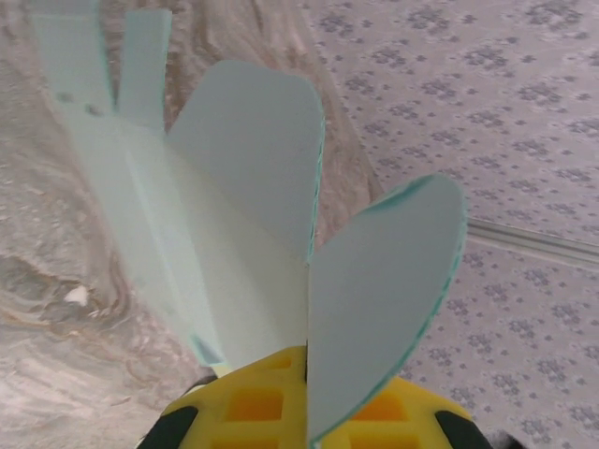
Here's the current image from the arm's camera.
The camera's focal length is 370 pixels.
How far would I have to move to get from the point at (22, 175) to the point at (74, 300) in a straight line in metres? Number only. 0.122
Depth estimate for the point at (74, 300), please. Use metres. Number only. 0.335
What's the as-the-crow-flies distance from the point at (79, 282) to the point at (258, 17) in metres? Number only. 0.352
